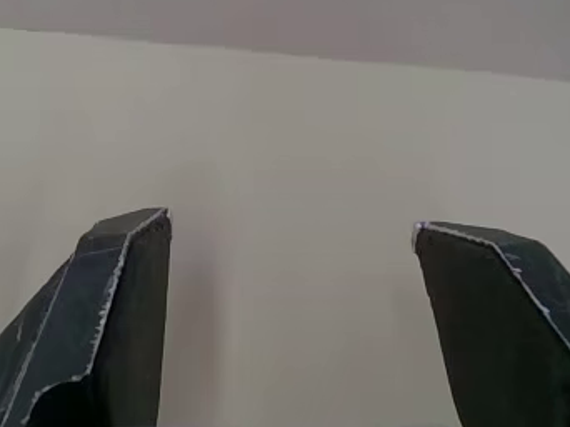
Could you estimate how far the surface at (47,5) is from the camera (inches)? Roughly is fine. 7
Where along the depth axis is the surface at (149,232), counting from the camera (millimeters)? 91
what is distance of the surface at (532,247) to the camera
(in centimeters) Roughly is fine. 8
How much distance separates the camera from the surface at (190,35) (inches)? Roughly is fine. 7
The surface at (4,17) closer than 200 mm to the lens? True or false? true
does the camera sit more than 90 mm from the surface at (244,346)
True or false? true
